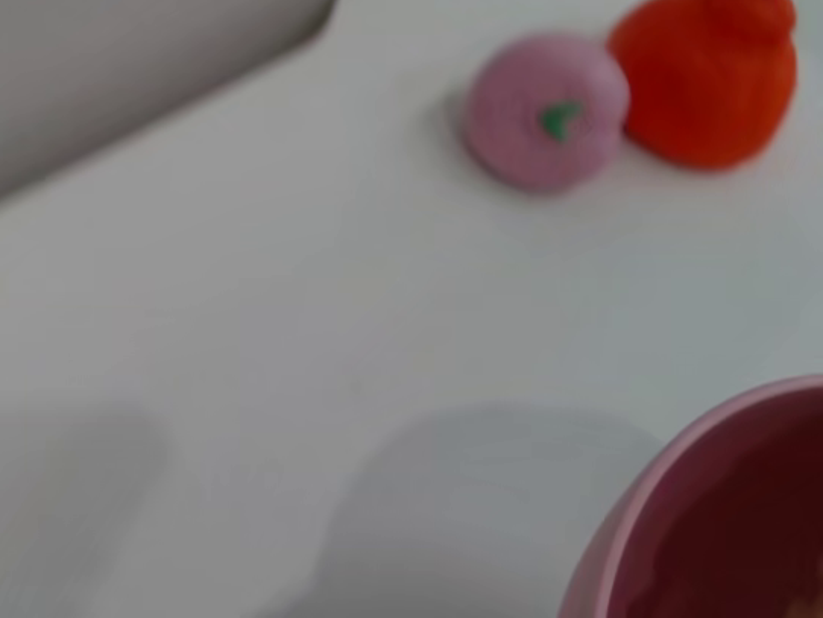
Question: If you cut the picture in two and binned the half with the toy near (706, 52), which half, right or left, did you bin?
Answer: Right

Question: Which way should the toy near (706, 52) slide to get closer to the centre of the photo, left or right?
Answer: Left

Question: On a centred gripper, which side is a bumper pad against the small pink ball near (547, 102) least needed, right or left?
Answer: Left

